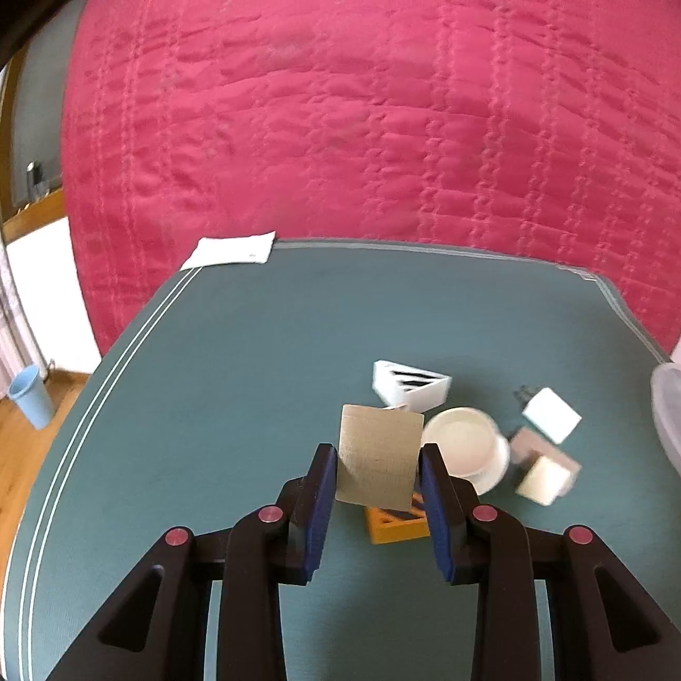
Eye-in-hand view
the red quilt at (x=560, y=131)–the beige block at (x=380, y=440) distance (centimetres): 63.1
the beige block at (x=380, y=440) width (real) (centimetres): 2.9
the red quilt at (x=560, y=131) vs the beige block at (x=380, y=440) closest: beige block
